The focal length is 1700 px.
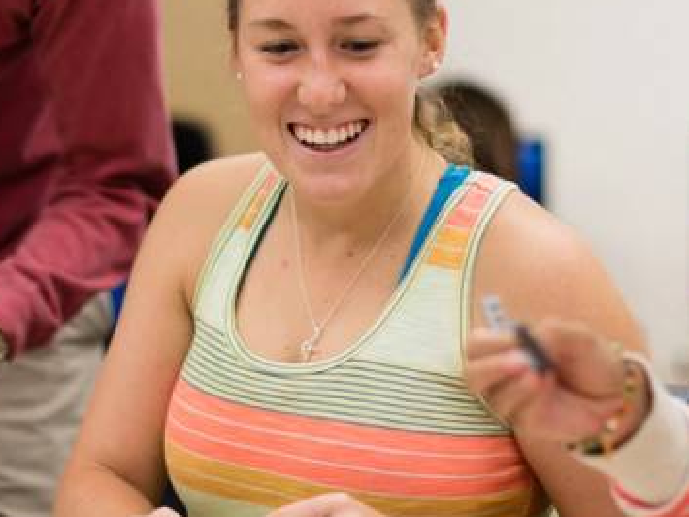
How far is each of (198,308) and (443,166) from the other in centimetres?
28

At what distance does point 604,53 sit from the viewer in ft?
13.1

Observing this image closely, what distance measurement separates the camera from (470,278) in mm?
1578

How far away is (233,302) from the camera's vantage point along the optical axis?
168 cm

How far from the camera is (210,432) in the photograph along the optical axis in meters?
1.62

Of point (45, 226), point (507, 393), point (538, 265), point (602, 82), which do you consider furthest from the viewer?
point (602, 82)

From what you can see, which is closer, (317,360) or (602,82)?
(317,360)

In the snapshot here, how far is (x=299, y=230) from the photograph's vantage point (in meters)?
1.71

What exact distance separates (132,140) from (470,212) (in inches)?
21.7

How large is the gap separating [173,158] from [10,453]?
16.2 inches

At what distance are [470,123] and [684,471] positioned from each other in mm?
794

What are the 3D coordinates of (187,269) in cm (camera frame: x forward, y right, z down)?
(174, -16, 1)

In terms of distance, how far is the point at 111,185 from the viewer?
6.64 feet

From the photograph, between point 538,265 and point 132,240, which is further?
point 132,240

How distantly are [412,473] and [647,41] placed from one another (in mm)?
2584

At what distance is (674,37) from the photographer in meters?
3.88

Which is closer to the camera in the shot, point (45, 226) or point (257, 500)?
point (257, 500)

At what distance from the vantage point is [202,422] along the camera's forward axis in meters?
1.63

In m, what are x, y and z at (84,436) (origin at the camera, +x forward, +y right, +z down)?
(1.72, -0.26, 0.18)

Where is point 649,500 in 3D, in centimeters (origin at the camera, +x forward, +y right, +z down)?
(129, 23, 18)

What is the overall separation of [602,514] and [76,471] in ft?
1.73

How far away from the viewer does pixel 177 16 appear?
15.8 ft

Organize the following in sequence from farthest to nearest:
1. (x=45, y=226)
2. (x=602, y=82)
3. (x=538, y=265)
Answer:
1. (x=602, y=82)
2. (x=45, y=226)
3. (x=538, y=265)
